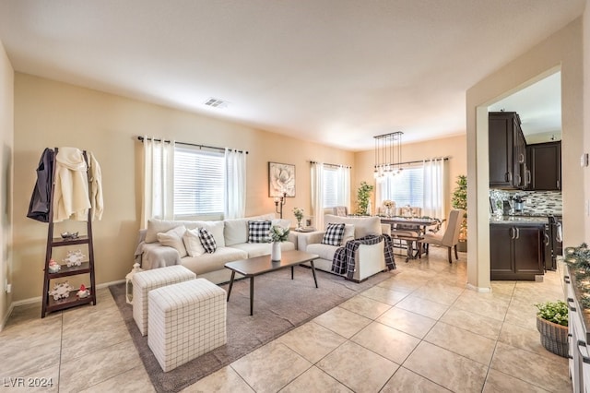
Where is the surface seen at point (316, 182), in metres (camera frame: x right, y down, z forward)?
(0.58, -0.38, 6.62)

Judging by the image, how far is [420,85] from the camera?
10.6ft

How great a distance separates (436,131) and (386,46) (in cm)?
385

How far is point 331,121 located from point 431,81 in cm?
194

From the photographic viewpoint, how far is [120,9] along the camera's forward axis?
1.93 metres

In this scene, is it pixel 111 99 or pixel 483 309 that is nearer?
pixel 483 309

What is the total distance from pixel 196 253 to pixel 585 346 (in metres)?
3.55

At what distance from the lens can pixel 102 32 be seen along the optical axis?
2.20 metres

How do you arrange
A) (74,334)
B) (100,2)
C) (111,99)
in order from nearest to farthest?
(100,2)
(74,334)
(111,99)

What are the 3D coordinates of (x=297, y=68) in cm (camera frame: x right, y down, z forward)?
(3, -146, 283)

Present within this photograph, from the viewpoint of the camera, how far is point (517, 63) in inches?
104

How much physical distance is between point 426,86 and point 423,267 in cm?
298

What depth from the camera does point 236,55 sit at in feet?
8.43

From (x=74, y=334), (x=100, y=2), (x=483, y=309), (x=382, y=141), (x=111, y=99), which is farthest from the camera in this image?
(x=382, y=141)

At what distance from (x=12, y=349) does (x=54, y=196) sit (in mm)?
1438

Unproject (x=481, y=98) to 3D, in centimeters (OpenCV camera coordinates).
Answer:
(237, -125, 315)

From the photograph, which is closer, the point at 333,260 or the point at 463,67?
the point at 463,67

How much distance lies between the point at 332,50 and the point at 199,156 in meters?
2.99

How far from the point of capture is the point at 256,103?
3869 mm

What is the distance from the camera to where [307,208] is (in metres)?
6.52

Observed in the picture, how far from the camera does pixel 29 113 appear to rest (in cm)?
299

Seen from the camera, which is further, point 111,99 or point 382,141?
point 382,141

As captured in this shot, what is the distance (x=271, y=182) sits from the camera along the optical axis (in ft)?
18.1
